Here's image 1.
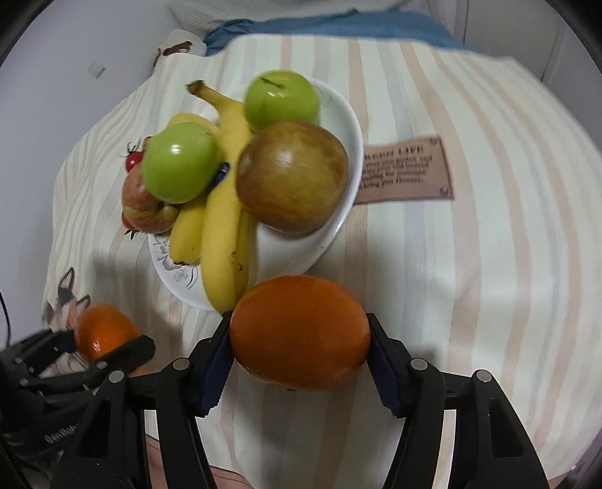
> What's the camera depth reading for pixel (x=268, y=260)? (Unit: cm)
about 14.3 cm
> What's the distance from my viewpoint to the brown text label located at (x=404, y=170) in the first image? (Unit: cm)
about 12.7 cm
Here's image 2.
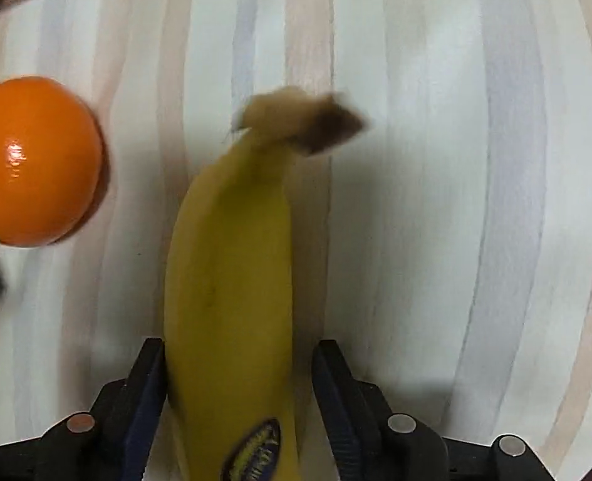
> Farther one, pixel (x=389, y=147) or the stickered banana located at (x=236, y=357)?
pixel (x=389, y=147)
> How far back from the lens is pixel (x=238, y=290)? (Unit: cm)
about 9.0 cm
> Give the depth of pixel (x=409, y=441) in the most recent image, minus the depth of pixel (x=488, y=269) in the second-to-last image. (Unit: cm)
-2.5 cm
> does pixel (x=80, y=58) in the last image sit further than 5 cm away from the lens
yes
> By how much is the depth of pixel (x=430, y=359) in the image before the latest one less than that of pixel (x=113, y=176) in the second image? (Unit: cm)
2.0 cm
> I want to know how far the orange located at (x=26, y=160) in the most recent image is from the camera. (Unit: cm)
about 9.2 cm
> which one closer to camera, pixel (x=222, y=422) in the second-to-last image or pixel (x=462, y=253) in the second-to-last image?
pixel (x=462, y=253) in the second-to-last image
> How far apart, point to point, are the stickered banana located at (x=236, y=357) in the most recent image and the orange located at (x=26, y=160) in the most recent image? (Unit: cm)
about 8.3 cm
